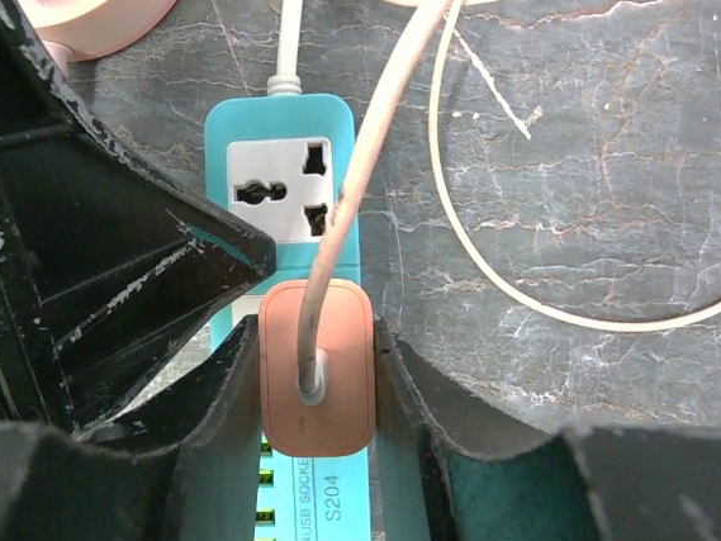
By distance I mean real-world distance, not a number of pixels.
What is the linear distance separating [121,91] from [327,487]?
16.3cm

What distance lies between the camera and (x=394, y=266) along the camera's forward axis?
0.204 metres

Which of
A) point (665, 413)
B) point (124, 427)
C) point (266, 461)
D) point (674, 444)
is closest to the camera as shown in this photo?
point (674, 444)

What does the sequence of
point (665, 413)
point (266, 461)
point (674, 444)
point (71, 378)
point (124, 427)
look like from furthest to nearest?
1. point (665, 413)
2. point (266, 461)
3. point (71, 378)
4. point (124, 427)
5. point (674, 444)

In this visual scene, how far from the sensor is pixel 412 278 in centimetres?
20.4

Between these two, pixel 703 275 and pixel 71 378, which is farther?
pixel 703 275

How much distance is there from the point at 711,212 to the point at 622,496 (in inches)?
8.13

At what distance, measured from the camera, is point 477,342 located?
0.203 meters

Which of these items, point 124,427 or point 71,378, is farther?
point 71,378

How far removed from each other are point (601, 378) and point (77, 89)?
8.86 inches

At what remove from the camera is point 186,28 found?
205mm

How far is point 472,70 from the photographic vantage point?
0.672 ft

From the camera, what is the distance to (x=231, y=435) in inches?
3.24

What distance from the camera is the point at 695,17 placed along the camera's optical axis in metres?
0.205

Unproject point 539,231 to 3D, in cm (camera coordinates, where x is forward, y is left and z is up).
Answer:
(20.4, -6.5, 1.4)

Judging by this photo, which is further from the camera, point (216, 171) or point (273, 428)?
point (216, 171)

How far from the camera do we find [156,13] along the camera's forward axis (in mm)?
199

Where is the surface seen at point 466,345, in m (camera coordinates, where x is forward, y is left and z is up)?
(0.203, -0.038, -0.027)

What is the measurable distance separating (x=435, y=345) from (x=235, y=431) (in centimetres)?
12.7

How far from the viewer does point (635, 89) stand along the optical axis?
8.05 inches

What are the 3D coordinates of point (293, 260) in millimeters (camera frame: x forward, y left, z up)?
(173, 21, 3)

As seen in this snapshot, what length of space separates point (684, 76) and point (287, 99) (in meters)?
0.145

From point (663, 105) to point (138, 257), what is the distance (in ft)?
0.620
